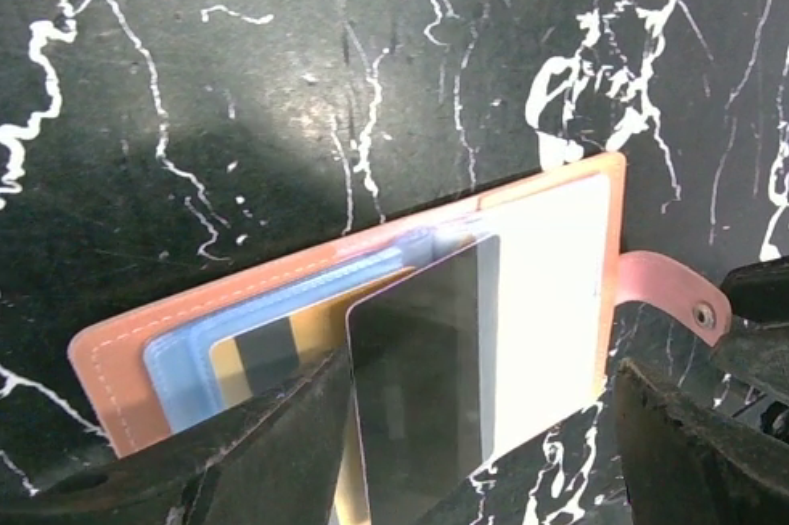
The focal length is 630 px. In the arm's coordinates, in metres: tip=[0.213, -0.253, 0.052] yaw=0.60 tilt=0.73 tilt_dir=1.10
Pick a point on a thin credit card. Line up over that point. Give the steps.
Thin credit card: at (421, 333)
Going straight down, the gripper lands at: (422, 319)
Error right in the picture ≈ -0.001 m
Error up in the picture ≈ -0.004 m
Picture right, in the arm's axes = (cos(yaw), sin(yaw)) = (cos(0.60), sin(0.60)) = (0.825, 0.565)
Picture up, in the arm's axes = (-sin(yaw), cos(yaw)) = (-0.565, 0.825)
Move = error right · picture right + error up · picture up = -0.001 · (0.825, 0.565) + (-0.004) · (-0.565, 0.825) = (0.001, -0.004) m
Goal = tip + move = (0.213, -0.253) + (0.001, -0.004) = (0.214, -0.257) m
Length of the move = √(0.001² + (-0.004)²) = 0.004 m
Lined up before moving (within 0.02 m)? 0.004 < 0.02, so yes
